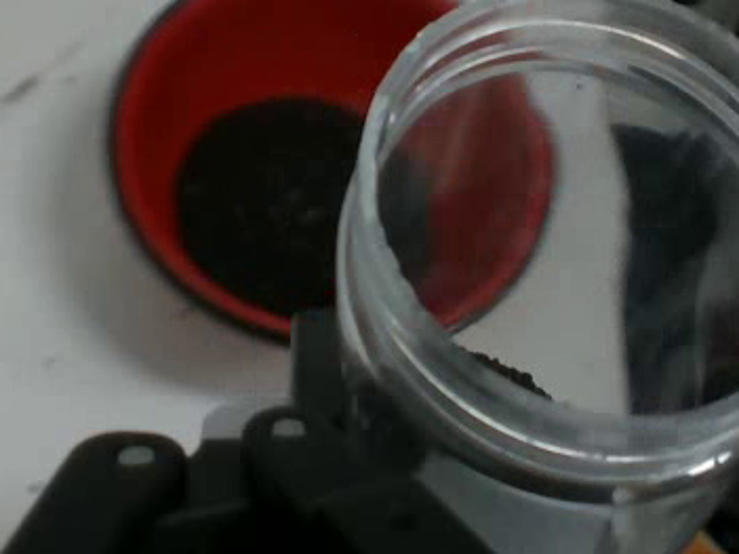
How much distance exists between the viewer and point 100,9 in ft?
1.638

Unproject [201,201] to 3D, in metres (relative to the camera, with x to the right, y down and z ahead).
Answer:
(-0.060, -0.027, 0.454)

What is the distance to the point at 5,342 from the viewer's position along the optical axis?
1.442ft

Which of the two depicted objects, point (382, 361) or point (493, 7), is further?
point (493, 7)

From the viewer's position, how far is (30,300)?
1.467ft

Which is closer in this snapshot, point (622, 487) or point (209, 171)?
point (622, 487)

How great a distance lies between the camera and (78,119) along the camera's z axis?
478mm

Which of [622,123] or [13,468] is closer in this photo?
[622,123]

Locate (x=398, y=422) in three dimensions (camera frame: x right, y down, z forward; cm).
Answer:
(0.4, 1.9, 16.6)

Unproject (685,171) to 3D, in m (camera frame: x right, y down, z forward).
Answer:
(0.048, -0.016, 0.197)

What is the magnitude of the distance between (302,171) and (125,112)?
0.250 ft

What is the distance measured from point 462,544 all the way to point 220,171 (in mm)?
357

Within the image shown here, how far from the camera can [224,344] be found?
45.5 centimetres

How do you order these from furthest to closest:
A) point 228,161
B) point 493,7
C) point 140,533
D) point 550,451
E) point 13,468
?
point 228,161
point 13,468
point 493,7
point 550,451
point 140,533

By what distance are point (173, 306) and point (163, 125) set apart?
0.065m

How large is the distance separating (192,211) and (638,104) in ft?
0.902

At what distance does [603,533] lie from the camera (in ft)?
0.550

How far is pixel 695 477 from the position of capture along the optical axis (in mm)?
161

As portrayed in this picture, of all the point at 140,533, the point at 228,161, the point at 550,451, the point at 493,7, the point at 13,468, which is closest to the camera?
the point at 140,533

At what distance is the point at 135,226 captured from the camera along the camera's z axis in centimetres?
40.2

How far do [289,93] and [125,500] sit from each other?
36.7cm

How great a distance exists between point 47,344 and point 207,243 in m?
0.066

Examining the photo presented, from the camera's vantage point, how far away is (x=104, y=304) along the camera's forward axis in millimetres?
452
